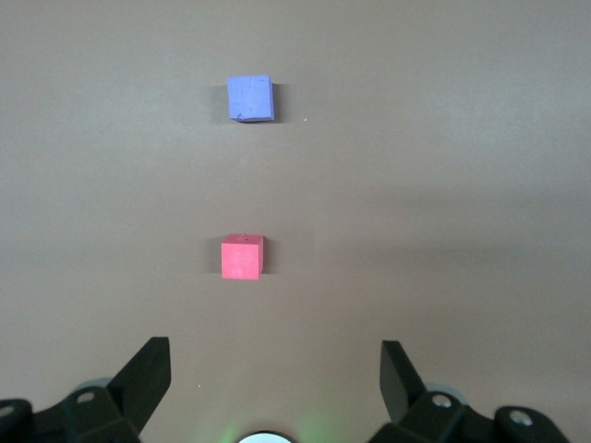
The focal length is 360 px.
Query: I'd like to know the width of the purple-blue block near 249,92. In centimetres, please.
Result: 6.3 cm.
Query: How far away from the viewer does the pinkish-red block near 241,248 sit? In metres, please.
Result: 0.565 m.
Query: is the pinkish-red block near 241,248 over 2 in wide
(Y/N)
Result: Y.
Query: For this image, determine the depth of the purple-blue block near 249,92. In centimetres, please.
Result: 51.7 cm.
